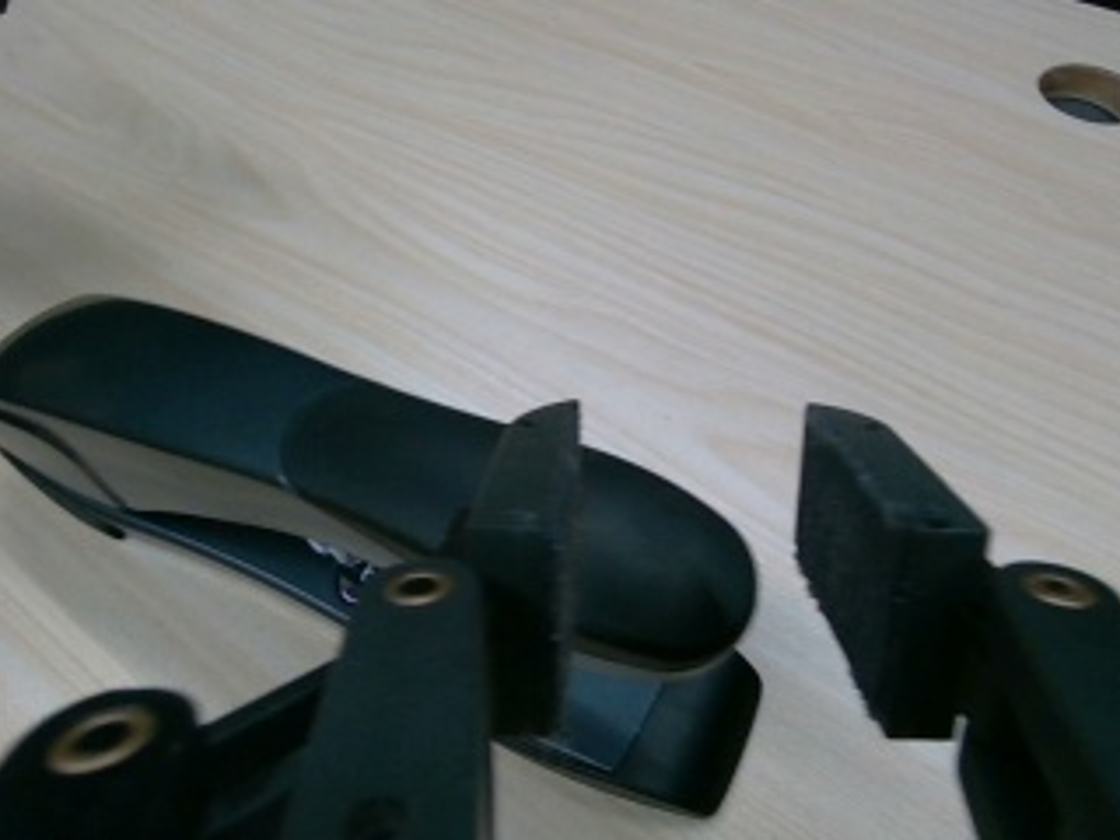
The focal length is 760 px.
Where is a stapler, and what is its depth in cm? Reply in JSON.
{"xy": [208, 442], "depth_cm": 16.3}
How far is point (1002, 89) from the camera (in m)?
0.363
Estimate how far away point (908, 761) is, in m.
0.195
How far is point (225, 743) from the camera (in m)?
0.062
